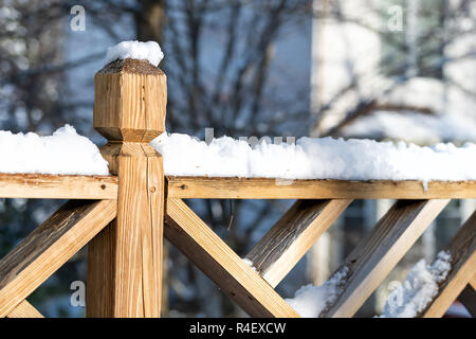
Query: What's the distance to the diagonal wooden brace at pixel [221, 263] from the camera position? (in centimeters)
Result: 131.9
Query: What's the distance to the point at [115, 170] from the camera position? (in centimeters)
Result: 125.0
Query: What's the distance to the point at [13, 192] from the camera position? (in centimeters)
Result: 118.0
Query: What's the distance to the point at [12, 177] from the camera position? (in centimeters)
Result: 118.0
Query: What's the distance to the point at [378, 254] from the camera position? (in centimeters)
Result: 146.0
